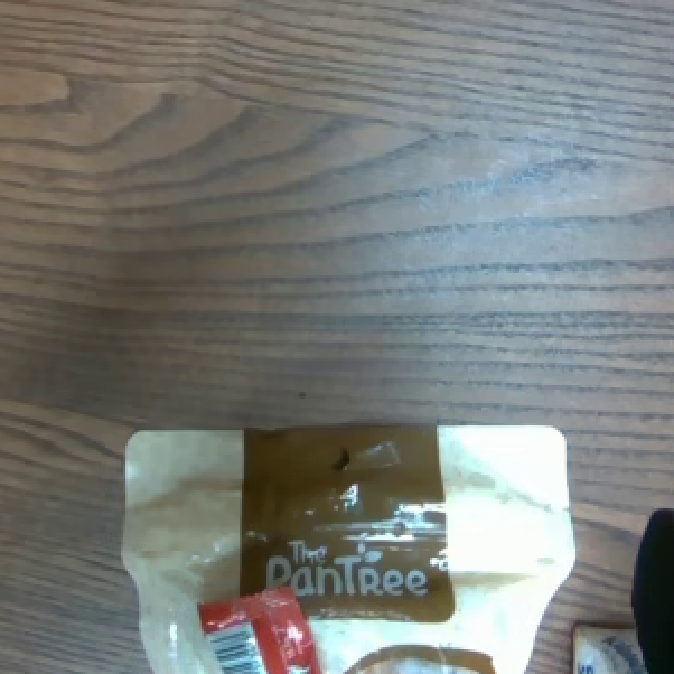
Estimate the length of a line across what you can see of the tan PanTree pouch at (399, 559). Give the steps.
Real size ~ 15.5 cm
Edges: (124, 559), (572, 559)
Size in pixels = 572 - 124 = 448 px
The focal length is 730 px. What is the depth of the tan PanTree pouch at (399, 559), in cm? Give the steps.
Distance = focal length * real size / size in pixels = 730 * 15.5 / 448 = 25.3 cm
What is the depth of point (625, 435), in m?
0.252
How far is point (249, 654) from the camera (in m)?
0.237
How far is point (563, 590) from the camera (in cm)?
25.8
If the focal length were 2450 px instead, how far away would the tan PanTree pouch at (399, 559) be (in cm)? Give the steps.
Distance = focal length * real size / size in pixels = 2450 * 15.5 / 448 = 84.8 cm
